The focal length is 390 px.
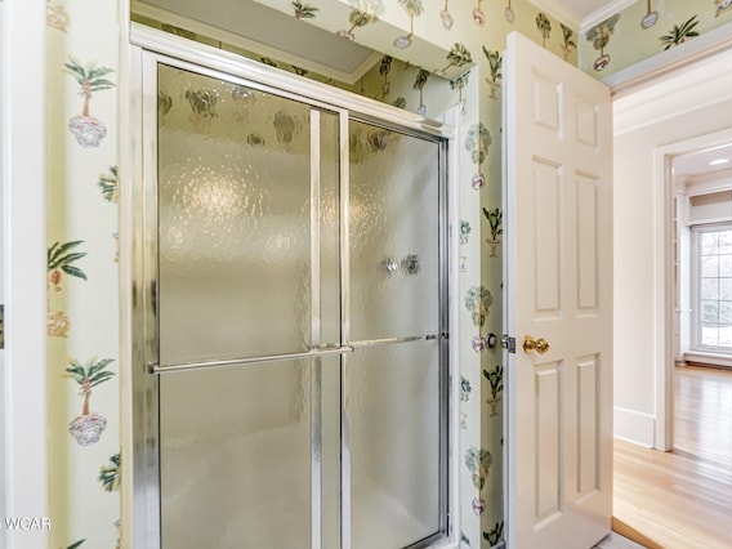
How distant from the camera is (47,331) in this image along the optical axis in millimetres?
823

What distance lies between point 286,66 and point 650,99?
2.57 m

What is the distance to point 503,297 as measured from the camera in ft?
4.93

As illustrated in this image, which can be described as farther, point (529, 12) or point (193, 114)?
point (529, 12)

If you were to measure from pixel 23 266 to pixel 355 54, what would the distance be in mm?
1851

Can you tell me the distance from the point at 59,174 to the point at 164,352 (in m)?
0.57

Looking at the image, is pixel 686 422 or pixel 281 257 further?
pixel 686 422

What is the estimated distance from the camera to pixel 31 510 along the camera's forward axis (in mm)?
793

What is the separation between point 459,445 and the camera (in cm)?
161

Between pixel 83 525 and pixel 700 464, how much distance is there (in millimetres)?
3217

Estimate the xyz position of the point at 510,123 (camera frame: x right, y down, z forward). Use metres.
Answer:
(0.52, -0.54, 1.39)

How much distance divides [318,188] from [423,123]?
536mm

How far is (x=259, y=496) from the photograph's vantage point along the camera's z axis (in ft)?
4.83

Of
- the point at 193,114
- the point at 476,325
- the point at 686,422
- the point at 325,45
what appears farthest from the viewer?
the point at 686,422

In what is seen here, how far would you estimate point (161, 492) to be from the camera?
1.21 m

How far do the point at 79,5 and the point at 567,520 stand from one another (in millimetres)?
2263

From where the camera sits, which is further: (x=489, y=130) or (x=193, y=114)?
(x=489, y=130)

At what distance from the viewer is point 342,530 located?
58.1 inches

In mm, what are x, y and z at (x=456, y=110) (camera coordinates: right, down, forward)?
(379, -686, 1623)

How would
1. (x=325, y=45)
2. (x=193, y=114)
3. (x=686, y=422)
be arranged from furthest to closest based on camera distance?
(x=686, y=422), (x=325, y=45), (x=193, y=114)

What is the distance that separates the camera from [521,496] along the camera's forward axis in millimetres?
1386

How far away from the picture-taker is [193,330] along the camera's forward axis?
1.30m

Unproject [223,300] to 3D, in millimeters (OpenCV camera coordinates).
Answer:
(-507, 93, 1385)
